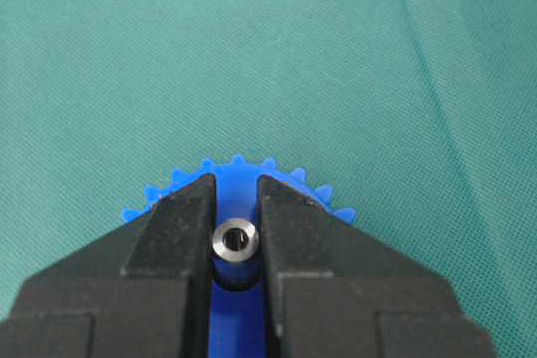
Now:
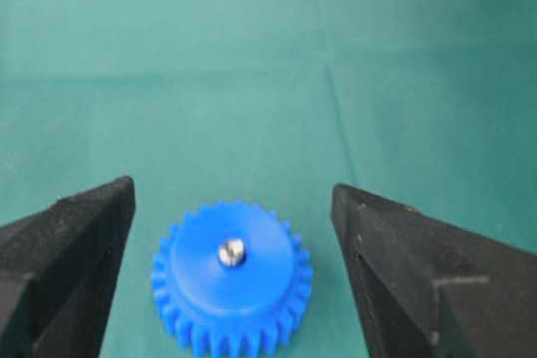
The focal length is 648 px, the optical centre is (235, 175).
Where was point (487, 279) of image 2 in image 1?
on the gripper
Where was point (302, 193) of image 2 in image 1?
[351, 134]
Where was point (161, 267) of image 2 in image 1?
hidden
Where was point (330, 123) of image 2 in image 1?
[389, 16]
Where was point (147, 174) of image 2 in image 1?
[99, 112]
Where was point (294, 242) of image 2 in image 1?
hidden
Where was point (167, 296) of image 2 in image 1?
hidden
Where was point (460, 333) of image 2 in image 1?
on the gripper
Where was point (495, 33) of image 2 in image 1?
out of view
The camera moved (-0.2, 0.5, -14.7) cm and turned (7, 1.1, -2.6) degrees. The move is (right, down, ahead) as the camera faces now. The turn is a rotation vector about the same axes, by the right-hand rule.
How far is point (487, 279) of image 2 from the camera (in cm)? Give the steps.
In image 1: it moves with the camera, so can't triangulate
Depth ≈ 9.5 cm
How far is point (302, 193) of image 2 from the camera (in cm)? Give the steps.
In image 1: (351, 134)
Lens distortion: small
Without the rotation = (351, 134) rotated by (-7, -1.1, 2.6) degrees = (338, 218)
Shift in x = 338 - 302 = 36 px
Pixels from centre = 338 - 235 = 103 px
Depth = (focal length · move right - pixels from centre · move ahead) / shift = (648 · (-0.2) - 103 · (-14.7)) / 36 = (-129.6 - (-1514.1)) / 36 = 1384.5 / 36 = 38.5 cm
